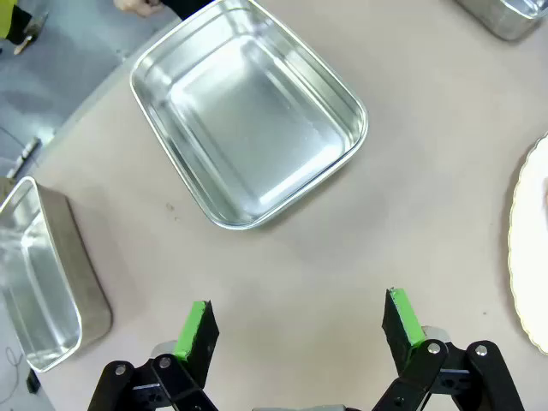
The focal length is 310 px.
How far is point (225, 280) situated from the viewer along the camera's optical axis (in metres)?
0.248

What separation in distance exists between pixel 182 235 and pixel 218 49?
17.9 centimetres

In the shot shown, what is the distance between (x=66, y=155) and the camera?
1.005 feet

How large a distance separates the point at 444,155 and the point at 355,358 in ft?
0.584

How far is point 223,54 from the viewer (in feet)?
0.891

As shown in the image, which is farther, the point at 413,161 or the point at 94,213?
the point at 94,213

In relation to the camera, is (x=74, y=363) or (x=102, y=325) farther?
(x=74, y=363)

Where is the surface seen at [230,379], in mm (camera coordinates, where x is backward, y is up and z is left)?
(-237, -144, 37)

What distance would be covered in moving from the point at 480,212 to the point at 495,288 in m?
0.064

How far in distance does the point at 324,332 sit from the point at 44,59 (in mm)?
2030

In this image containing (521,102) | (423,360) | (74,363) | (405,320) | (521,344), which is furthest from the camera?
(74,363)

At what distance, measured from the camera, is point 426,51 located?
0.784 ft

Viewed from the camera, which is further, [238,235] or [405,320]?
[238,235]

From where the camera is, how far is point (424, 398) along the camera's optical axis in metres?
0.069

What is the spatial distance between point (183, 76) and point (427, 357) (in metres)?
0.292

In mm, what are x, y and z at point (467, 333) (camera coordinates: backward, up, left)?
(-203, -99, -156)

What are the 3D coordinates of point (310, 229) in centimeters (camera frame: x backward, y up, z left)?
(-24.0, -1.5, -2.8)

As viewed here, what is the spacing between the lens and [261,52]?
0.868 ft

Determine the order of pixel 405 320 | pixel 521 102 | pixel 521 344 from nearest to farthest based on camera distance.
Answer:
pixel 405 320, pixel 521 344, pixel 521 102

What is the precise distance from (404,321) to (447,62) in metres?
0.245

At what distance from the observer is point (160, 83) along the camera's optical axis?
0.853 ft

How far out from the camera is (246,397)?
232 millimetres

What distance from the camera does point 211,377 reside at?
0.240m
